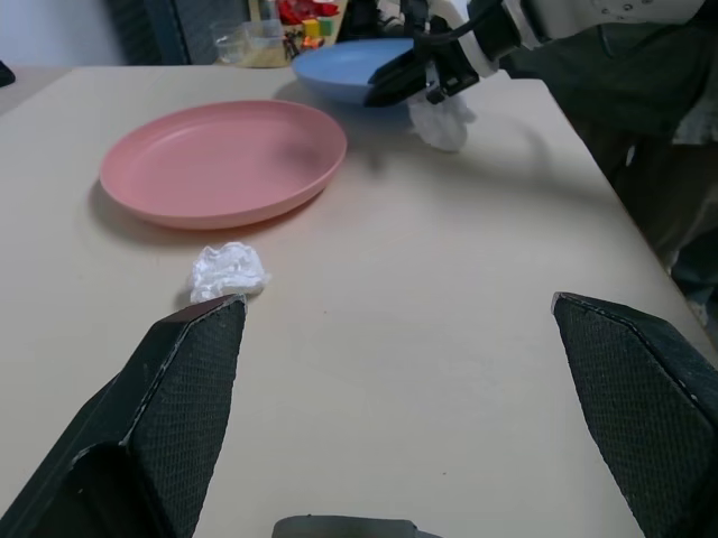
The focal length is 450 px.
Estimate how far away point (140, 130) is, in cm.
39.6
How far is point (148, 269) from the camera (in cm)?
29.3
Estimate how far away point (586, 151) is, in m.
0.41
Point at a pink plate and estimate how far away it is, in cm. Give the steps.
Location: (222, 165)
Opposite edges: (101, 180), (346, 150)
Apparent span = sqrt((346 - 101)^2 + (180 - 150)^2) = 247 px
Real span: about 19.0 cm
Distance = focal length * real span / apparent span = 450 * 19.0 / 247 = 34.6 cm
